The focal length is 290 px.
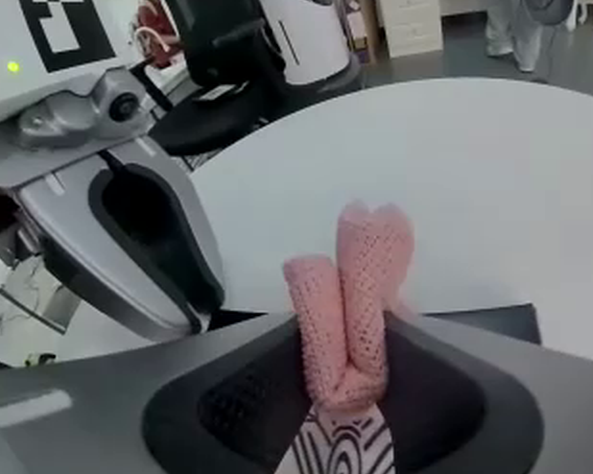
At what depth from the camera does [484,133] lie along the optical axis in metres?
0.182

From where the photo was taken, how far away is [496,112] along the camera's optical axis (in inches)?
7.35

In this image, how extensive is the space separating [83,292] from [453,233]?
7.63 inches

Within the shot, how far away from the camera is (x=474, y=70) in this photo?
1.376 m

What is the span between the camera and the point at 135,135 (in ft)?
0.508

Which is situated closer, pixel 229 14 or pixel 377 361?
pixel 377 361

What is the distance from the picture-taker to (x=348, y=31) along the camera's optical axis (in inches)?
62.30

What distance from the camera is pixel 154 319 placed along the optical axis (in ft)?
0.430

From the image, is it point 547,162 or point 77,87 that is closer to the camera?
point 77,87

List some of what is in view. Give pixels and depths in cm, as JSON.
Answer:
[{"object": "bunched pink cloth", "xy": [350, 290], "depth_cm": 9.6}, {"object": "black office chair", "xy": [240, 4], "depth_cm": 90.4}]

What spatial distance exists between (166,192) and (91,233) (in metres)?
0.050

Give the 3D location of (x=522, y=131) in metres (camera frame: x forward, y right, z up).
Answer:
(0.167, 0.170, 0.072)

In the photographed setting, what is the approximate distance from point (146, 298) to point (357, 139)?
0.192 m

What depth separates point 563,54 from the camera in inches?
44.83

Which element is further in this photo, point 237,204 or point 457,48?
point 457,48

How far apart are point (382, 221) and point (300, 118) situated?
0.740ft

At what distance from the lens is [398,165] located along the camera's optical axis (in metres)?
0.200

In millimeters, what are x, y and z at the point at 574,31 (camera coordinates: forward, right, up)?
(1184, 2047, 1416)
